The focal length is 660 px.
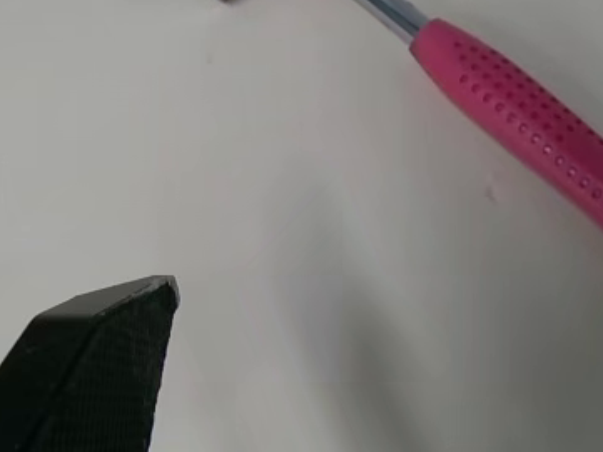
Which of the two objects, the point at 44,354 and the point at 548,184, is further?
the point at 548,184

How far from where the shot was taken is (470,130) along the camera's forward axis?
193 mm

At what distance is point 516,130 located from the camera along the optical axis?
0.599 ft

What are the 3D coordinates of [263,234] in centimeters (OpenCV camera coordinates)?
(-1.1, 0.2, 19.1)

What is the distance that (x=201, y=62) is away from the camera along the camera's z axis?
214 millimetres

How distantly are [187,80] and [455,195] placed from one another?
92 mm

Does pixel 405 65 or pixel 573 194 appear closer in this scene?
pixel 573 194

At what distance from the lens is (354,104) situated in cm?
20.1

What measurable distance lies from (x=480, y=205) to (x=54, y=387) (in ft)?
0.47

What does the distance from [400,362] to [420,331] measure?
0.01 metres

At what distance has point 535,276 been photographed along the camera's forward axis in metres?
0.18

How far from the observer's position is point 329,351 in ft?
0.58

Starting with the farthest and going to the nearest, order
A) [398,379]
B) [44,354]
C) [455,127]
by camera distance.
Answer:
[455,127] → [398,379] → [44,354]

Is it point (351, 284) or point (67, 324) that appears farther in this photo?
point (351, 284)

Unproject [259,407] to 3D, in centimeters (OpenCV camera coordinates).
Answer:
(-1.1, 4.8, 17.3)

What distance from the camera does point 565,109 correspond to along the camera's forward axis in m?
0.18

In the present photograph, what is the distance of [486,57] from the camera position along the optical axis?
0.627 ft

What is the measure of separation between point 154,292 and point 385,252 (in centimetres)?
10.2

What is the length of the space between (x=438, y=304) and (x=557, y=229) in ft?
0.13

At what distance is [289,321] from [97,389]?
111mm

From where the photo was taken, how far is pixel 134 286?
9.3cm

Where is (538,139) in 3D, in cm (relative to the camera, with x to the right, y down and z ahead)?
(6.6, -2.4, 18.0)

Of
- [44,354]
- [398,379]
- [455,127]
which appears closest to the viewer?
[44,354]
